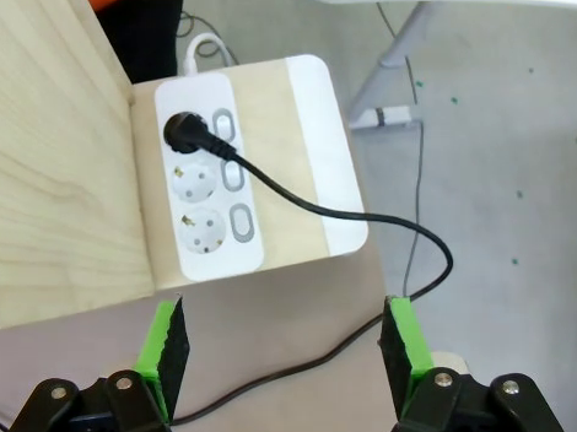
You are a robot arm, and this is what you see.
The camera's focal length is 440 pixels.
Q: What's the depth to point <484, 43> (metres)?
A: I'd say 1.570 m.
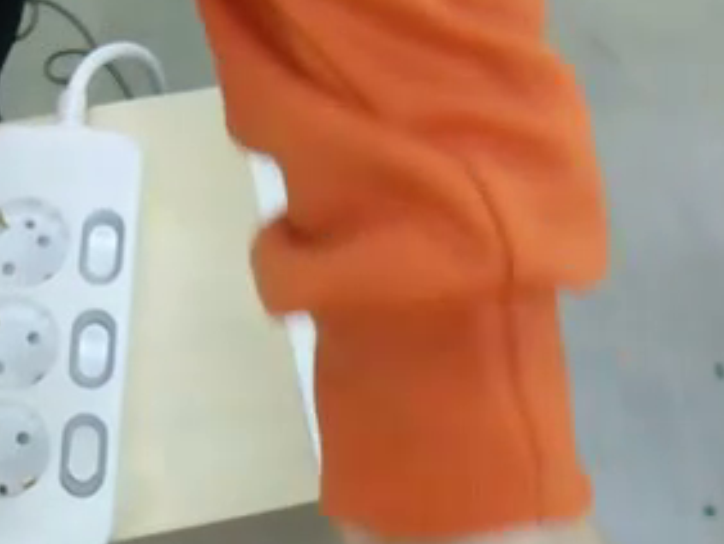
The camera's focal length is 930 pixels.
Q: What's the depth to the orange sleeve seen at <386, 70> (metres)?
A: I'd say 0.230 m.
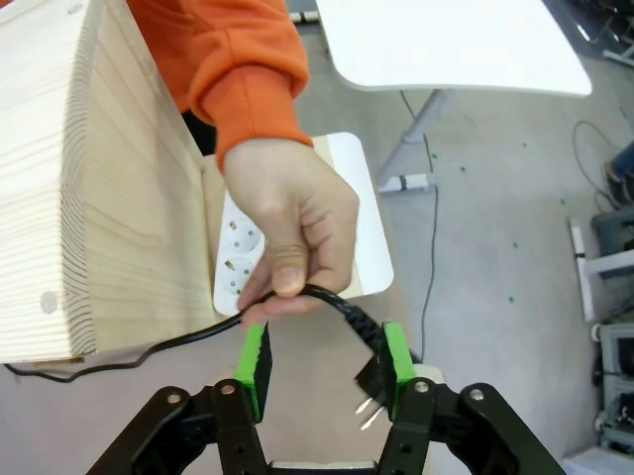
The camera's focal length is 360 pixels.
Q: What's the depth to the white side table seen at <446, 41> (metres)?
A: I'd say 0.568 m.
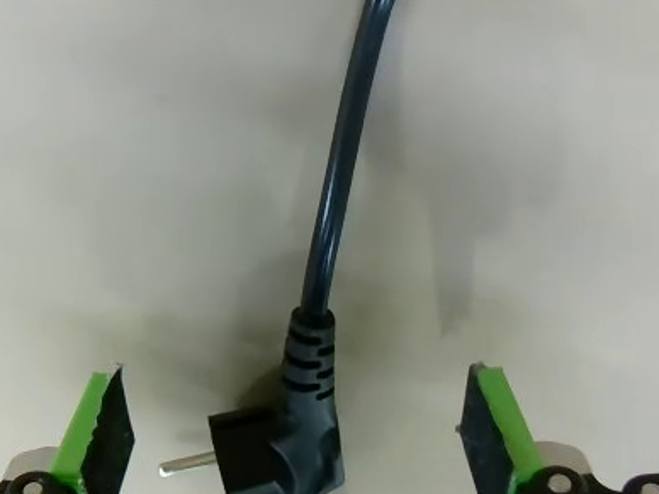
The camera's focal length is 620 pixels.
Q: What's the depth to point <299, 345> (metres)?
A: I'd say 0.152 m.
